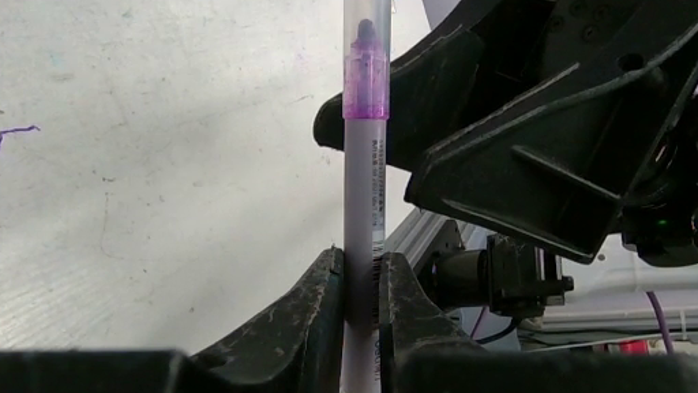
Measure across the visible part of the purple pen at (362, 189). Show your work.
Physical span ≈ 1.1 cm
Edges: (344, 189), (385, 189)
Span in the image = 385 - 344 = 41 px
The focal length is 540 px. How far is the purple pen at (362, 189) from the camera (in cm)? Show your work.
Depth = focal length × physical span / span in the image = 540 × 1.1 / 41 = 14.5 cm
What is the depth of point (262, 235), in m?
0.371
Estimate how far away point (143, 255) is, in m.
0.287
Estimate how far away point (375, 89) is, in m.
0.134
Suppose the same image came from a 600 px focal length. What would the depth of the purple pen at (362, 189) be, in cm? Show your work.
Depth = focal length × physical span / span in the image = 600 × 1.1 / 41 = 16.1 cm
